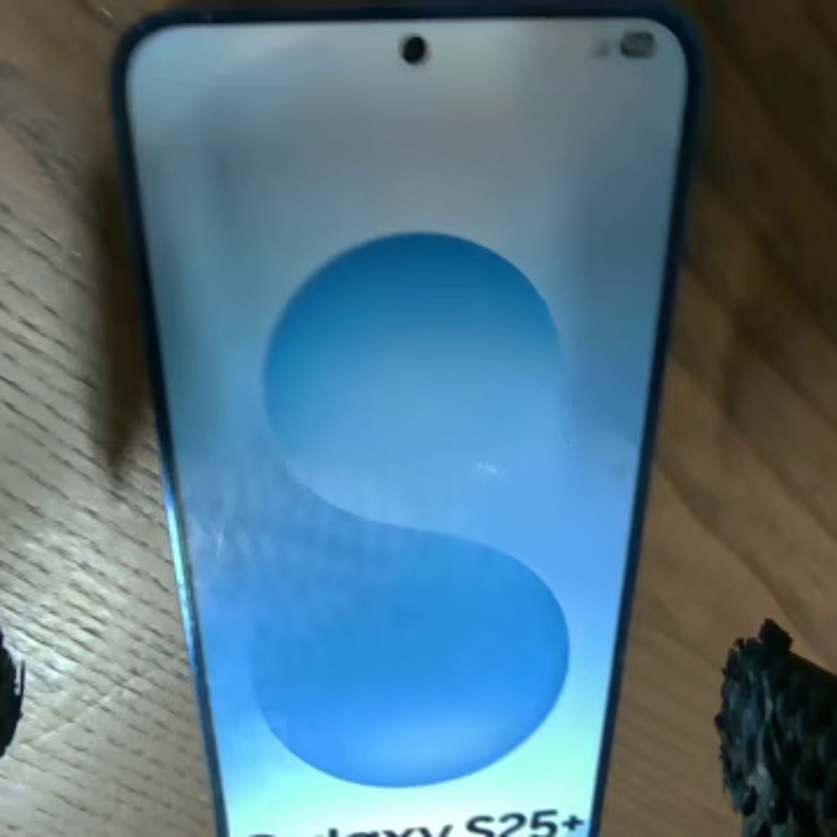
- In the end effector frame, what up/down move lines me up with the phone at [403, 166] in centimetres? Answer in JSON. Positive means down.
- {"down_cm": -5.8}
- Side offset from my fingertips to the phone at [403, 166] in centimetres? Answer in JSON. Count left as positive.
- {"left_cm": -0.6}
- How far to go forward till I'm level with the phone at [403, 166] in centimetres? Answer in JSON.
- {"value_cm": 3.4}
